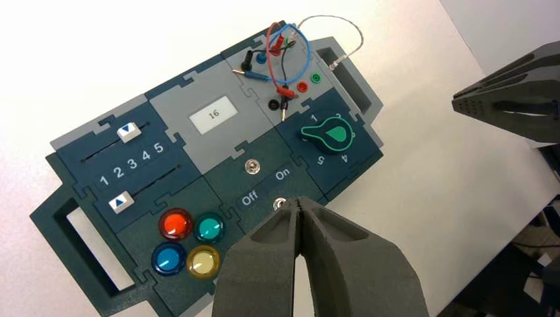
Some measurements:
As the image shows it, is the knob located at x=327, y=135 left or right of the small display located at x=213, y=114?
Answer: right
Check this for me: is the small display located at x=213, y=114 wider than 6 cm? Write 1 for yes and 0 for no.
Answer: 0
